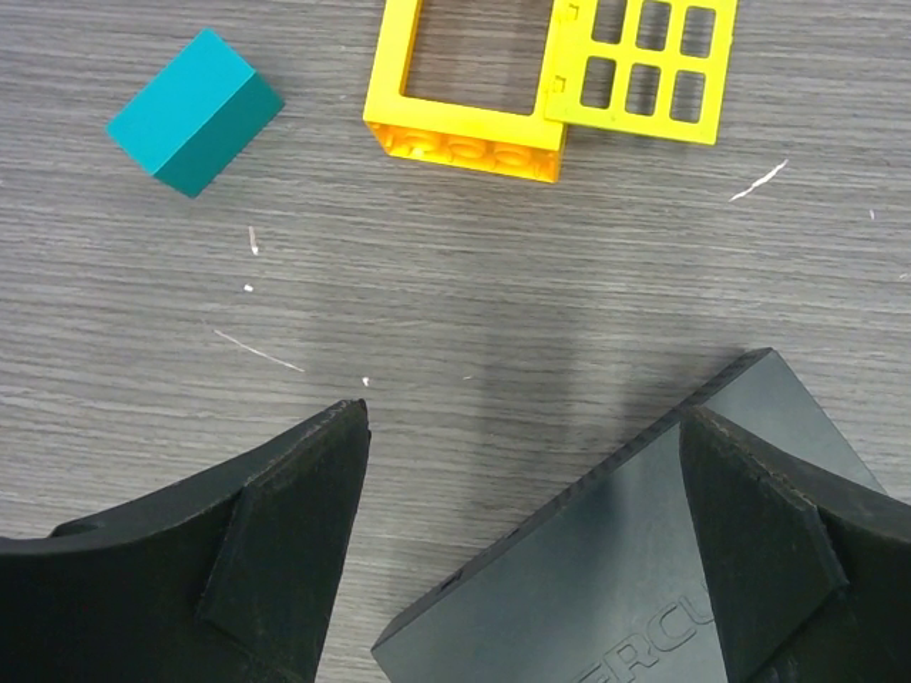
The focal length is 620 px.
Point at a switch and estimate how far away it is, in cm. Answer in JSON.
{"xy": [612, 569], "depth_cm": 18.8}
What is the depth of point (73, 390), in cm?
22.2
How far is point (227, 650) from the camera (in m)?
0.082
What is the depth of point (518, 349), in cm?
21.9
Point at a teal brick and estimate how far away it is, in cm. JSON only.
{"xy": [195, 113], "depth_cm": 20.4}
